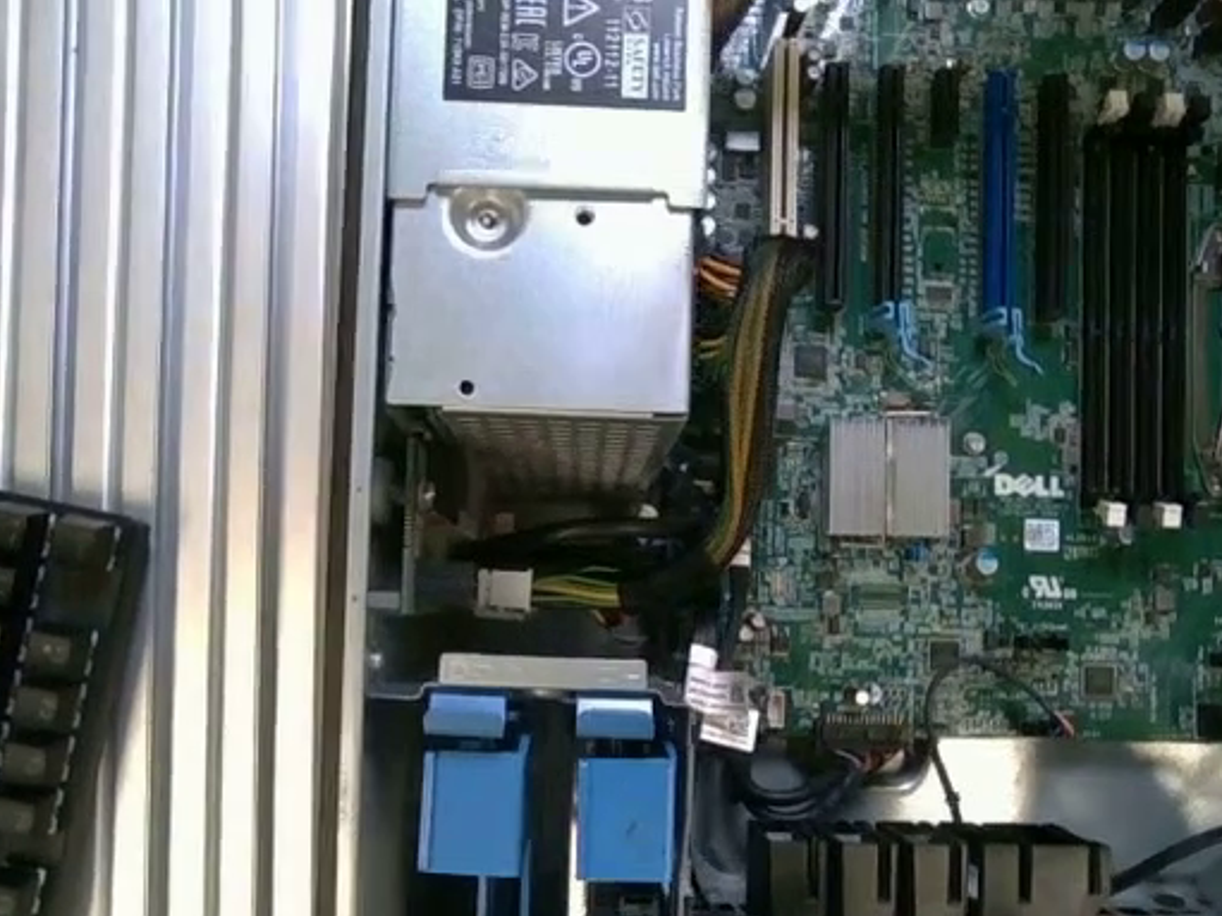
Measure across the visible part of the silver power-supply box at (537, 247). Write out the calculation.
Real span ≈ 6.2 cm
Endpoints: (390, 247), (692, 247)
Apparent span = 692 - 390 = 302 px
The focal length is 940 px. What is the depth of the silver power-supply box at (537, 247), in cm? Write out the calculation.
Distance = focal length × real span / apparent span = 940 × 6.2 / 302 = 19.3 cm
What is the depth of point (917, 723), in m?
0.339
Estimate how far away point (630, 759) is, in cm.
20.1
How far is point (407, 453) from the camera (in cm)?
21.2
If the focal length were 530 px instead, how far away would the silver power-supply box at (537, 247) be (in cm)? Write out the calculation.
Distance = focal length × real span / apparent span = 530 × 6.2 / 302 = 10.9 cm
